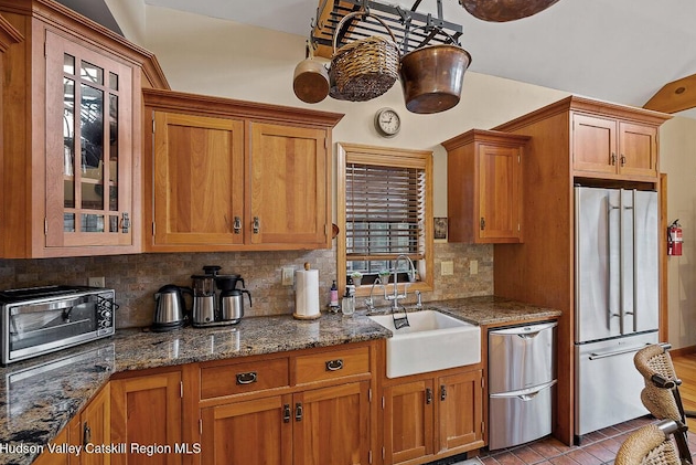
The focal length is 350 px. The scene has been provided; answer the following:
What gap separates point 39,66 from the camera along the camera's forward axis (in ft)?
4.51

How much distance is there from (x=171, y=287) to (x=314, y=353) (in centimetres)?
94

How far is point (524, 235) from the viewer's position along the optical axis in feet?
9.08

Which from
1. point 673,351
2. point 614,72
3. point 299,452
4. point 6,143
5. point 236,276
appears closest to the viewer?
point 6,143

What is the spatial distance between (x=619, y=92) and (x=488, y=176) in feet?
6.82

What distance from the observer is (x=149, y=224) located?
186 cm

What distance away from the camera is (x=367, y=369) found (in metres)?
1.93

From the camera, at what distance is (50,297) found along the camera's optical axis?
156 centimetres

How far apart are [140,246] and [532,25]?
310 centimetres

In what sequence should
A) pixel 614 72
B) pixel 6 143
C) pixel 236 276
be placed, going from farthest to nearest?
1. pixel 614 72
2. pixel 236 276
3. pixel 6 143

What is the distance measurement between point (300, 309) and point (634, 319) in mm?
2463

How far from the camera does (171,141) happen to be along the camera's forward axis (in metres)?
1.91

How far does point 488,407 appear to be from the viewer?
2260mm

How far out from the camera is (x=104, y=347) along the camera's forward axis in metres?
1.69

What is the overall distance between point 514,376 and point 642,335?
3.85 ft

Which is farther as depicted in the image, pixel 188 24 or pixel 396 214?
pixel 396 214

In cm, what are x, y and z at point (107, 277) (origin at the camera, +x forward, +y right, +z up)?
(207, -143, -27)

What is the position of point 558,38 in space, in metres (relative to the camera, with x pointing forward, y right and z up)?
(2.79, 1.70, 1.56)

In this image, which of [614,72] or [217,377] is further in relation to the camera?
[614,72]

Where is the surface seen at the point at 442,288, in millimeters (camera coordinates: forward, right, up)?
(2917, 801, -474)

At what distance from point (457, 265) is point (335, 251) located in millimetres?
1104

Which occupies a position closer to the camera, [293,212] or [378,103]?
[293,212]

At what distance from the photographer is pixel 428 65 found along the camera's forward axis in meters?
1.27
